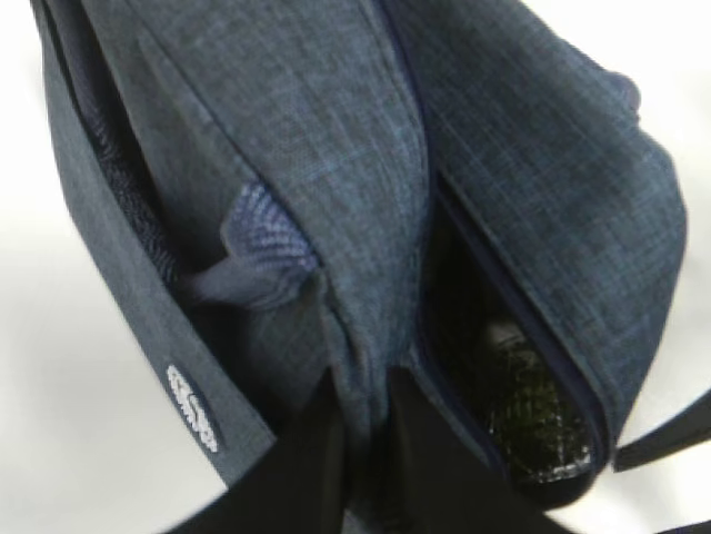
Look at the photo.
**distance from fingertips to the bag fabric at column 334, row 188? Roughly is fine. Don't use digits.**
five centimetres

